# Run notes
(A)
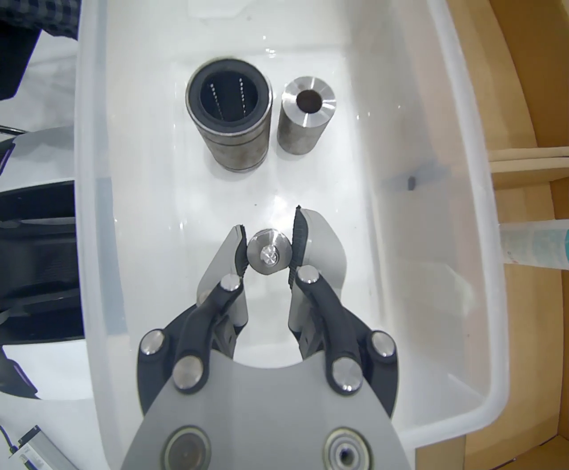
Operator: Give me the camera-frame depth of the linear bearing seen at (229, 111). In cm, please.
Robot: 15.6
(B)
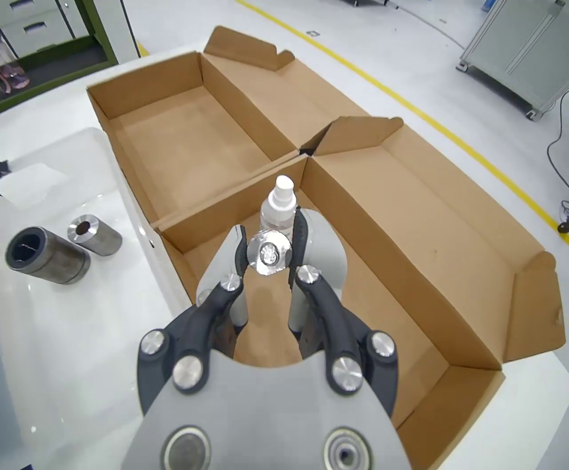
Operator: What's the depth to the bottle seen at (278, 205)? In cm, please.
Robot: 19.4
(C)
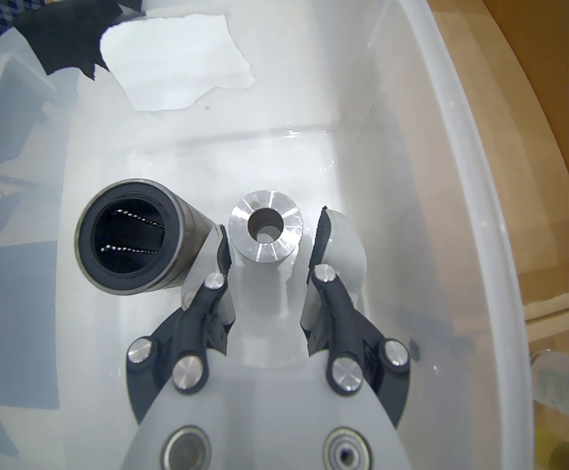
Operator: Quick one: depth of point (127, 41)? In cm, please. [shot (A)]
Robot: 15.7
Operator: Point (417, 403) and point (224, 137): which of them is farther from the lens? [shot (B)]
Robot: point (224, 137)
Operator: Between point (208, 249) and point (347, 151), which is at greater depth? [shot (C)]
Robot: point (347, 151)
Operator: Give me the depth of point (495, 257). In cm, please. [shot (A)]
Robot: 9.6
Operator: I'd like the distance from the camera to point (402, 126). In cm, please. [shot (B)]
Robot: 39.9
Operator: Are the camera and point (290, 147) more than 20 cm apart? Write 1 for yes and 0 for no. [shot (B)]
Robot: 1
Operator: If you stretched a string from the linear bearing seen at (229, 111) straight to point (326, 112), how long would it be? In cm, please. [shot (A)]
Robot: 7.1
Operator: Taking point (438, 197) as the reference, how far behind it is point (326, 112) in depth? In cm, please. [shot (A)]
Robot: 2.3
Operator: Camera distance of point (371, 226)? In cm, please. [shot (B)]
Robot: 25.9
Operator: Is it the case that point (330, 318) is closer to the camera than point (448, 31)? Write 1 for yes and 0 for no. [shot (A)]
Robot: 1
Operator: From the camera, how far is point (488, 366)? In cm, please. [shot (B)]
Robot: 19.9
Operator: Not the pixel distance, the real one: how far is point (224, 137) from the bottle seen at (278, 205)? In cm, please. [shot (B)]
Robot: 26.0
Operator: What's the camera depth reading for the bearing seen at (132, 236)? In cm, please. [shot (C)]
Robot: 10.7
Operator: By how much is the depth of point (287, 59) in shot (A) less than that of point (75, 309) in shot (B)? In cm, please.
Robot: 5.4
